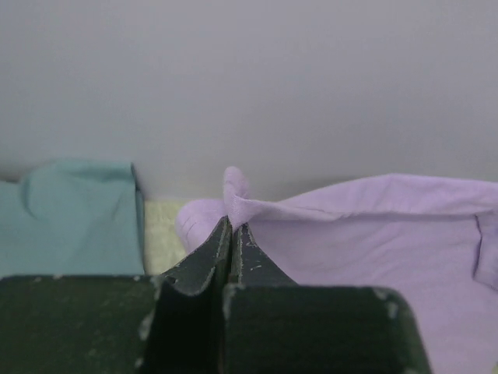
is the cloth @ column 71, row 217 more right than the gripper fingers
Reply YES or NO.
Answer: NO.
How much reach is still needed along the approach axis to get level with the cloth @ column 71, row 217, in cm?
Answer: 17.5
